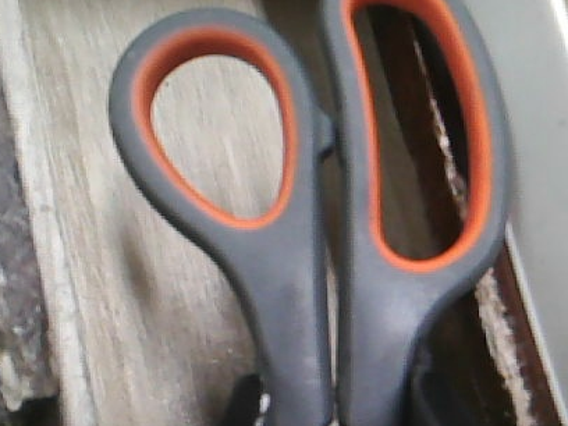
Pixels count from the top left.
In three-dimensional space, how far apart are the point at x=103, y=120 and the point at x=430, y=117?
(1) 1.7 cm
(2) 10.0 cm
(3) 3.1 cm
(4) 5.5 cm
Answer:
(2)
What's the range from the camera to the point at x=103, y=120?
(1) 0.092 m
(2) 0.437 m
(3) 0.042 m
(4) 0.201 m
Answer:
(4)
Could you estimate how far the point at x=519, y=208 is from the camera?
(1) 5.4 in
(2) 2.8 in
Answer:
(1)
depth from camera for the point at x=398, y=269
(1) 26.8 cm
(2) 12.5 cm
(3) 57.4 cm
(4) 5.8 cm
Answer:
(2)
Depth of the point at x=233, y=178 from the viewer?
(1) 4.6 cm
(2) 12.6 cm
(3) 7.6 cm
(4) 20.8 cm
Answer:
(4)
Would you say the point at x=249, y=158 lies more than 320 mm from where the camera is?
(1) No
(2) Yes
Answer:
(1)
